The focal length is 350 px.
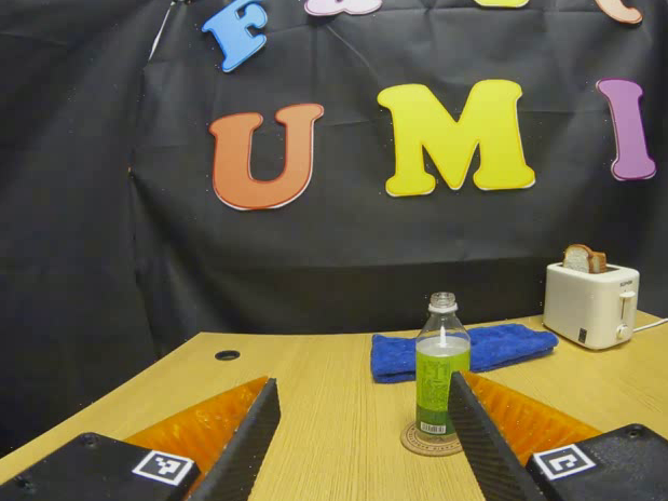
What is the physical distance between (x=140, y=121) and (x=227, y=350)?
73.2 centimetres

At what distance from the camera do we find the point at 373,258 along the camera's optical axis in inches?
27.95

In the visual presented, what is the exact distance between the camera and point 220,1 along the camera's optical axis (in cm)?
80.9

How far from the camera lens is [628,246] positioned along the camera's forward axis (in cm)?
58.8

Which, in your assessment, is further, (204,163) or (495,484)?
(204,163)

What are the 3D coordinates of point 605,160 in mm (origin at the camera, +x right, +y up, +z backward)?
(619, 231, -584)

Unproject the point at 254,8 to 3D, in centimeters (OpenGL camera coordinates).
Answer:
(-26.4, 82.7, -78.4)

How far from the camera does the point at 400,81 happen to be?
68.6 centimetres

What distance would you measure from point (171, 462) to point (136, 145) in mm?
966

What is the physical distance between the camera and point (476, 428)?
0.103m

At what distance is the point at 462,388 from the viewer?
0.129 meters

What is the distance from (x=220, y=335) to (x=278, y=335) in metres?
0.140

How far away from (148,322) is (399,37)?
1038 mm

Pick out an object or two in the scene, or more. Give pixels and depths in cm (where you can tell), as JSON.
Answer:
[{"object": "cream toaster", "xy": [590, 303], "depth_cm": 46.5}, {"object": "clear water bottle", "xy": [441, 369]}, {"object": "brown coaster", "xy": [427, 446], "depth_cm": 31.8}, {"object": "table", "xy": [339, 490], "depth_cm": 25.9}]

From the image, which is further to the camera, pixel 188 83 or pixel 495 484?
pixel 188 83

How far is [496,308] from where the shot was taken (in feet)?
2.265

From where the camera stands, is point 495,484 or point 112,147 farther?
point 112,147

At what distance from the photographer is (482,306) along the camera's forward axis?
0.692 m
